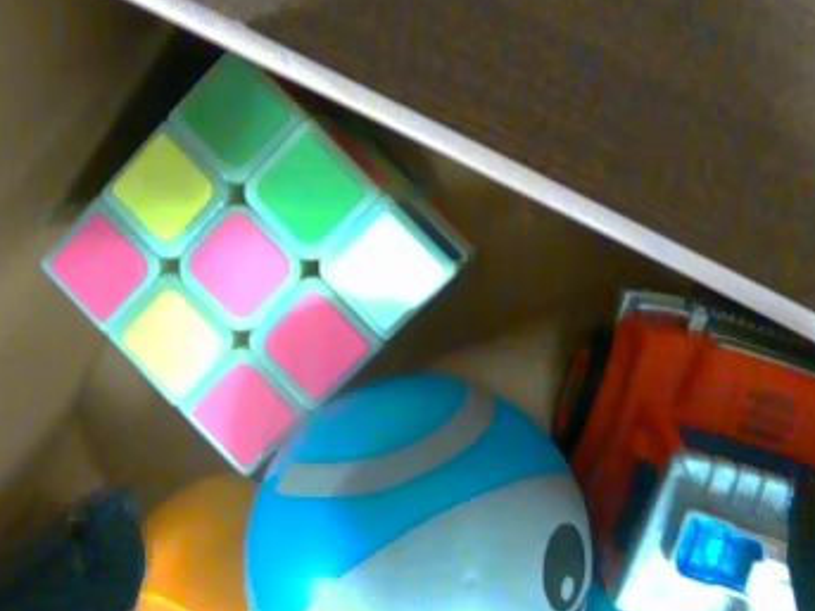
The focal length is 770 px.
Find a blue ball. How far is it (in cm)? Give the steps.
Pixel: (417, 533)
Edge pixels: (250, 524), (588, 524)
Size in the image = 588 - 250 = 338 px
Physical size ~ 5.6 cm
Depth = focal length * physical size / size in the image = 770 * 5.6 / 338 = 12.8 cm
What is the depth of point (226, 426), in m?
0.144
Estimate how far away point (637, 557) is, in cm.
12.6
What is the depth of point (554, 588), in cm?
12.2
